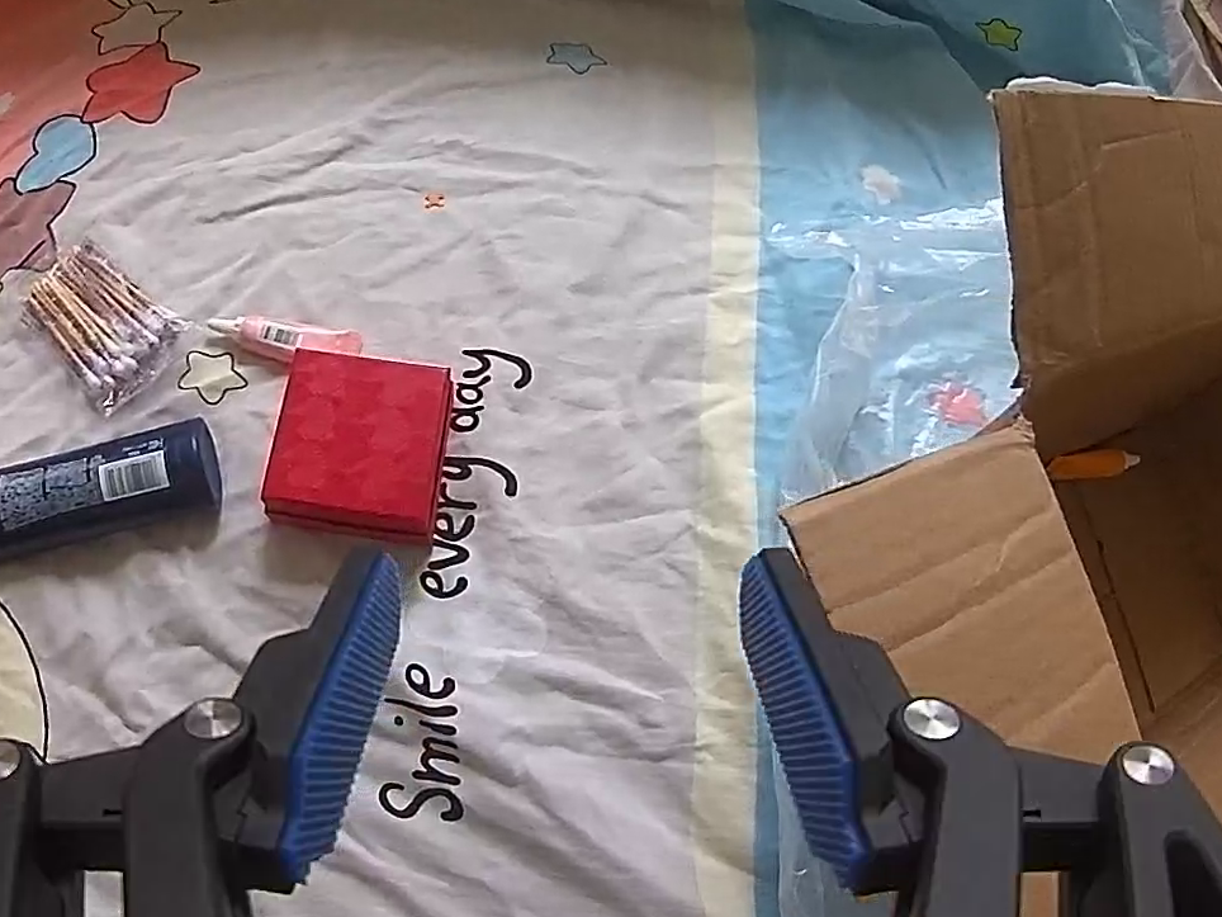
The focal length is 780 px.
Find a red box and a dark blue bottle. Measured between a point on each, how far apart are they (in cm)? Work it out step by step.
Red box: at (363, 426), depth ~ 30.4 cm
Dark blue bottle: at (159, 473), depth ~ 29.0 cm
Gap in the image plane ~ 9.0 cm
Depth gap = 30.4 - 29.0 = 1.4 cm
Distance = sqrt(gap in the image plane**2 + depth gap**2) = sqrt(9.0**2 + 1.4**2) = 9.1 cm
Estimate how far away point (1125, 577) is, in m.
0.322
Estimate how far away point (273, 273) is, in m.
0.371
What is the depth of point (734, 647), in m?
0.306
